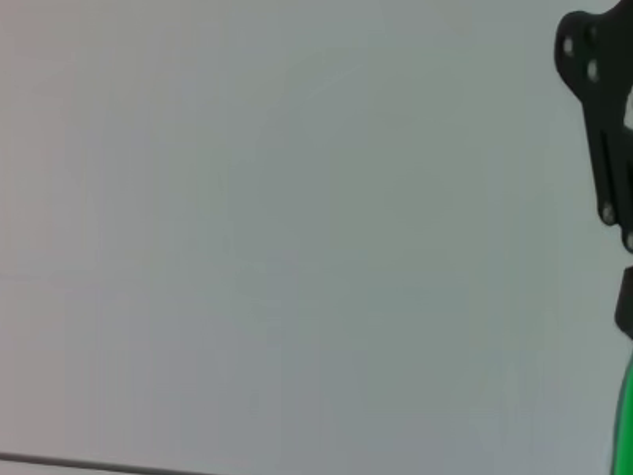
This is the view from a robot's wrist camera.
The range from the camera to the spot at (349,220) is 19.5 inches.
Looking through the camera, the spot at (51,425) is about 18.1 inches away.
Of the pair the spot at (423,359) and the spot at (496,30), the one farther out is the spot at (496,30).
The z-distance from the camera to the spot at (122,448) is 18.0 inches.
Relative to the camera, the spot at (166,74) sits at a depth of 20.6 inches.
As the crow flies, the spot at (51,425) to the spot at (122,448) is 1.4 inches.
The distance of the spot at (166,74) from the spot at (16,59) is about 3.1 inches.
